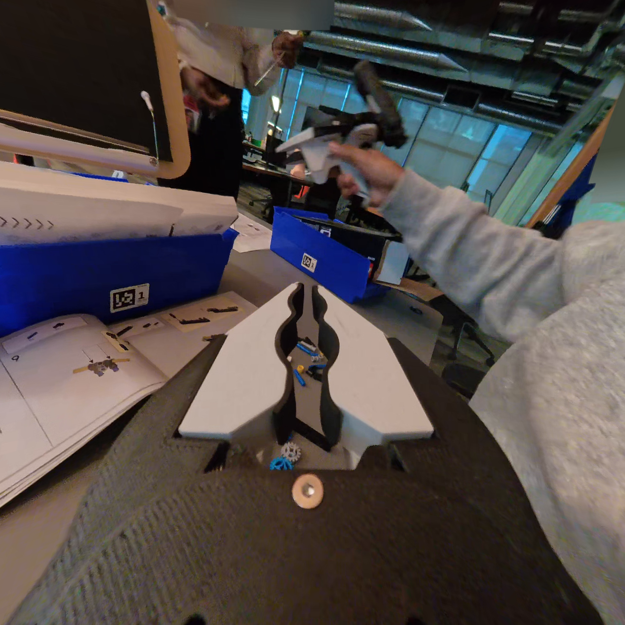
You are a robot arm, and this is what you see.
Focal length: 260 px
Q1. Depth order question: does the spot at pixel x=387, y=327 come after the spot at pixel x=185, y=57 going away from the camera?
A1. no

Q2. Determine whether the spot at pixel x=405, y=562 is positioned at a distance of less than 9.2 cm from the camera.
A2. yes

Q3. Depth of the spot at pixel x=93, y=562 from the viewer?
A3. about 4.2 cm

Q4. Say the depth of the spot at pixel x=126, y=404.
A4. about 19.3 cm

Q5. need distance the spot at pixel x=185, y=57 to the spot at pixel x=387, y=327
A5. about 109.2 cm

